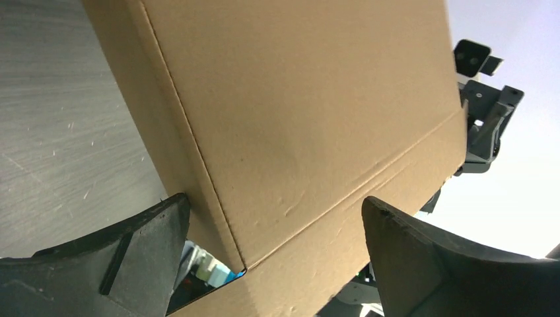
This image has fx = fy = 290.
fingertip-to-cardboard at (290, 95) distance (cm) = 5
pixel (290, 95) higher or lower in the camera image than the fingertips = higher
